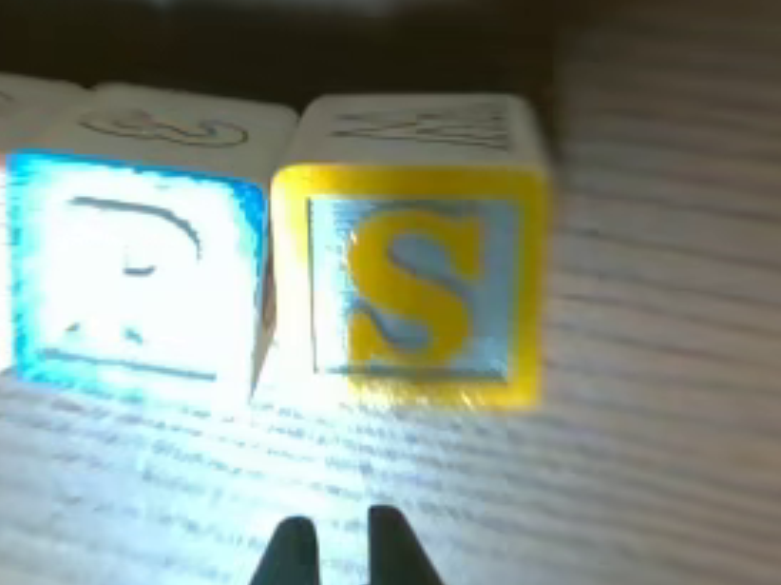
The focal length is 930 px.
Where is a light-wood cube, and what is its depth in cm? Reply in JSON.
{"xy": [138, 184], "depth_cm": 10.2}
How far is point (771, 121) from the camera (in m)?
0.120
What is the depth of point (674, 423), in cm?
13.9
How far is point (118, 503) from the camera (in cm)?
15.9
